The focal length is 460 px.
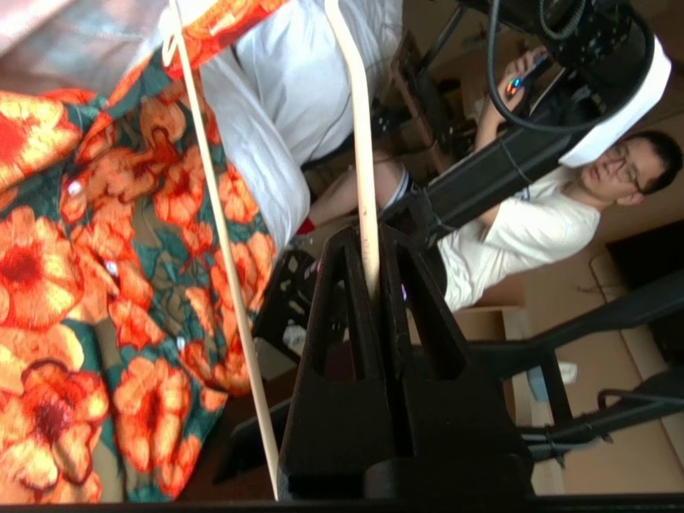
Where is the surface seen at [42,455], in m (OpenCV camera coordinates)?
(-0.233, 0.154, 0.342)

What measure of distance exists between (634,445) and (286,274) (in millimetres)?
1015

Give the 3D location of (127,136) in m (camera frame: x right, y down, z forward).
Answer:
(-0.248, -0.139, 0.519)

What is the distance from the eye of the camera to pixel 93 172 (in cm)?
46.5

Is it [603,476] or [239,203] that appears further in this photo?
[603,476]

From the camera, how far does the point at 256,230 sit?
2.183 feet

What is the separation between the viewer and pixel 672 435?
3.638ft

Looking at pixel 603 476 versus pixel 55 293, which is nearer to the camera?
pixel 55 293

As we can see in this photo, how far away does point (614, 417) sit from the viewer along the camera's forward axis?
0.892 ft

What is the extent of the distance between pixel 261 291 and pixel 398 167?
0.982 metres

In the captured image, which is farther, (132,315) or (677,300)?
(132,315)

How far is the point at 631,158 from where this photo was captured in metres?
1.114

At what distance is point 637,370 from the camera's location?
1.265 meters

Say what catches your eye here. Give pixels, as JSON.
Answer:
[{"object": "white T-shirt", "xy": [531, 228]}]

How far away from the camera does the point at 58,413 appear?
361 mm

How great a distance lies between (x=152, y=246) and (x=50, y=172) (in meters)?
0.128

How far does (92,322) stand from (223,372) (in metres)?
0.173

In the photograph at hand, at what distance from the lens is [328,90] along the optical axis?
48.80 inches
